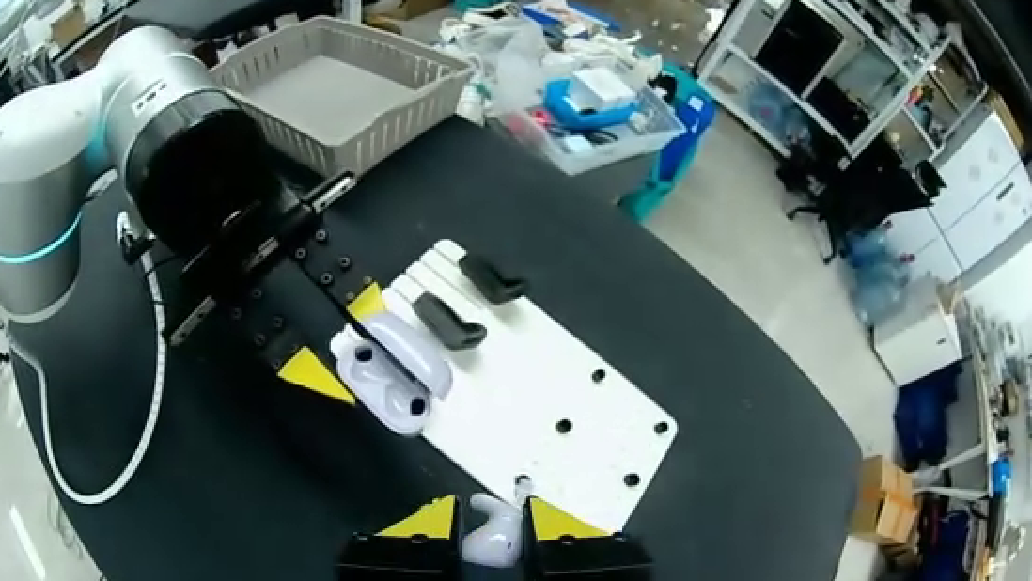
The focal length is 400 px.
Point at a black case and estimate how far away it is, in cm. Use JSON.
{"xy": [444, 322], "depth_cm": 32.0}
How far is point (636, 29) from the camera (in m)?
2.49
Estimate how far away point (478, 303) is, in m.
0.36
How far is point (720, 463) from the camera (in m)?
0.36
